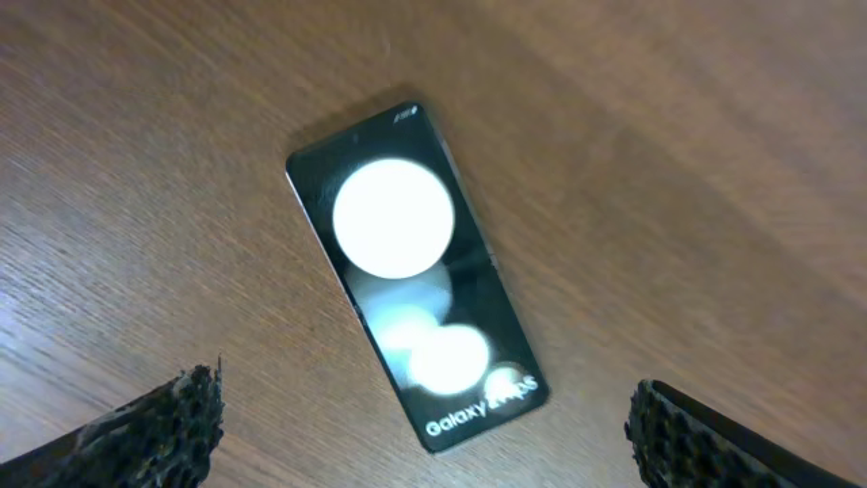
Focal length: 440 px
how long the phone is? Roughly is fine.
16 centimeters
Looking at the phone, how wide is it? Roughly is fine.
7 centimeters
